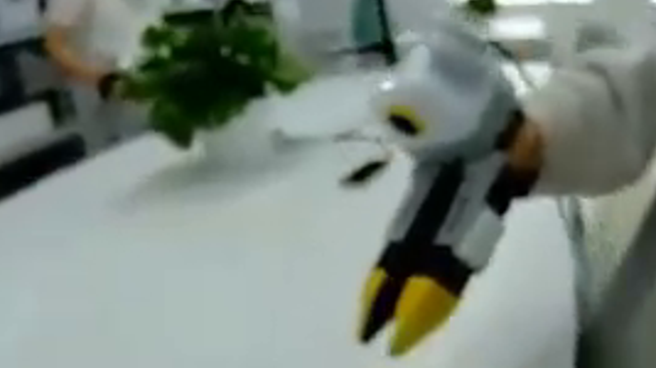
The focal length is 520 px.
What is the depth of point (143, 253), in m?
0.713
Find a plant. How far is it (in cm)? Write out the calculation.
Pixel: (212, 60)
Edges: (139, 102), (273, 30)
Apparent size = sqrt((273 - 139)**2 + (102 - 30)**2) = 152 px
Physical size ~ 28.3 cm
Depth = focal length * physical size / apparent size = 520 * 28.3 / 152 = 96.8 cm
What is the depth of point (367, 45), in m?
2.127
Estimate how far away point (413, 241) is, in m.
0.327
